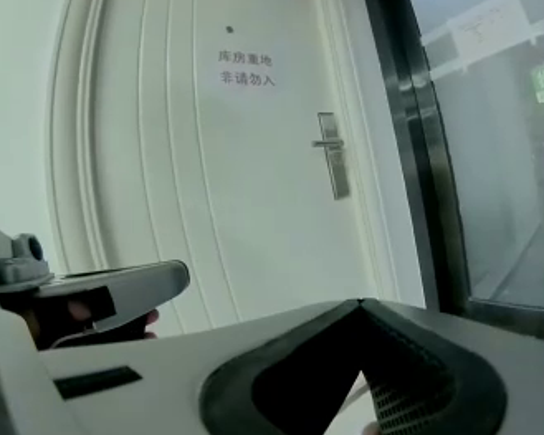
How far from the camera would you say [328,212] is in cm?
89.4

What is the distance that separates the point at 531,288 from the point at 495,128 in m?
0.70

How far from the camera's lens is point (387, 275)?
951 millimetres

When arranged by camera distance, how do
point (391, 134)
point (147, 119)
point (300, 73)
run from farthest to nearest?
point (391, 134) → point (300, 73) → point (147, 119)

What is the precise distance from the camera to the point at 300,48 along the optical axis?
32.76 inches

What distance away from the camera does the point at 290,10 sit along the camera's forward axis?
2.649ft

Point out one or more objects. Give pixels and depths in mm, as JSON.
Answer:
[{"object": "handle", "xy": [333, 156], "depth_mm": 889}]

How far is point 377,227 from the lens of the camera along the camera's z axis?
929 mm

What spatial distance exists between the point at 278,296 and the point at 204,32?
0.88 metres

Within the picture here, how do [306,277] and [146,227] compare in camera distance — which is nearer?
[146,227]

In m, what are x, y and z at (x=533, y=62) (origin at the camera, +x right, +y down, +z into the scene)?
(0.865, -0.533, 0.432)

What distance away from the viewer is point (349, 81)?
87.1 centimetres

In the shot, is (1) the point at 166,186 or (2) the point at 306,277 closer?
(1) the point at 166,186

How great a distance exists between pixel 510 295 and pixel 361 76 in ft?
3.90

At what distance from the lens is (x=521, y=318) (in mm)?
709

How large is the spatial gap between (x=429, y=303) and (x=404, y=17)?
1.46 meters

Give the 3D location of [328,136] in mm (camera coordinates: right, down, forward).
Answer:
(200, -303, 883)

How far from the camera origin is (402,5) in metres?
0.84
